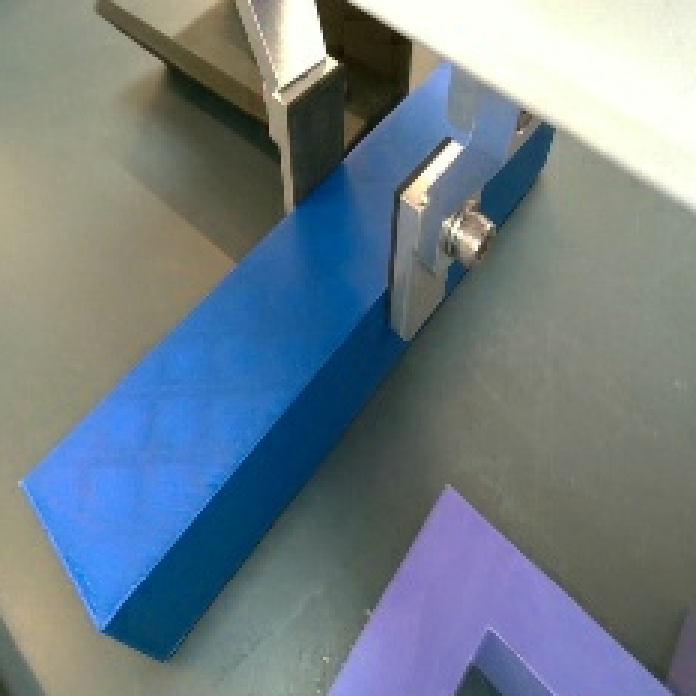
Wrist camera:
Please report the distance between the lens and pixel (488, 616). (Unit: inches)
I'd say 4.0 in.
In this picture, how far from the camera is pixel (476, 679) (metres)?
It's about 0.123 m away.
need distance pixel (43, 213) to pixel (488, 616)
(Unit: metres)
Best guess: 0.216 m.
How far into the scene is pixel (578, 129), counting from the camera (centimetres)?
Estimated at 6.3 cm.
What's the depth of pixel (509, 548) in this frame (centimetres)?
About 10.8 cm from the camera.
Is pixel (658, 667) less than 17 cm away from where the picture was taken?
yes
